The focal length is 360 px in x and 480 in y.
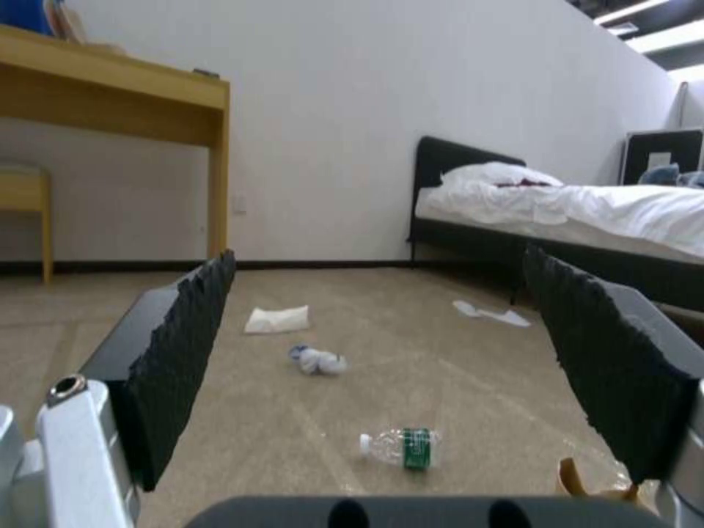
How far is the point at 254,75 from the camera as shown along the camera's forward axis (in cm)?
221.5

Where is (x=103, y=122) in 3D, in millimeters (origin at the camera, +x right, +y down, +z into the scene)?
(-1254, -538, 1782)

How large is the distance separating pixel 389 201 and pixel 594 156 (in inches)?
120.61

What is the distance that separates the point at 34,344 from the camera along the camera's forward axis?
3.605ft

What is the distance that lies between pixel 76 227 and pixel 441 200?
2281 millimetres

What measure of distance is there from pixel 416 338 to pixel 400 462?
29.71 inches

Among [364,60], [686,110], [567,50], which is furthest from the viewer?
[686,110]

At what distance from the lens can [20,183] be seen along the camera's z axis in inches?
60.98

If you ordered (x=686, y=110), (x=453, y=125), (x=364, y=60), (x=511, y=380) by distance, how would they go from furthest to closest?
(x=686, y=110) → (x=453, y=125) → (x=364, y=60) → (x=511, y=380)

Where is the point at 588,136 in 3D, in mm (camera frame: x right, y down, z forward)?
(2761, -1132, 4151)

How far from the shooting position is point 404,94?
2792mm

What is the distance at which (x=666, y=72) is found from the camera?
16.299 ft

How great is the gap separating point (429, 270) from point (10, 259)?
8.526 feet

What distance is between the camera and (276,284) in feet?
6.772

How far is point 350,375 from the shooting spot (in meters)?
1.131

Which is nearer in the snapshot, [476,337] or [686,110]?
[476,337]

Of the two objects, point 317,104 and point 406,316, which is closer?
point 406,316

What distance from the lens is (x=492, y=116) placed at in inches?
130.26

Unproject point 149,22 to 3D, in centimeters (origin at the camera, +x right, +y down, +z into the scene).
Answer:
(-109.1, -97.6, 190.1)

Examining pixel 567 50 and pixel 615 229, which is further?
pixel 567 50

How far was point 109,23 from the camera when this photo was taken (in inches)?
71.43

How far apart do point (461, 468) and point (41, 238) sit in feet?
6.896

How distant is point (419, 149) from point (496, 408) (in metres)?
2.145
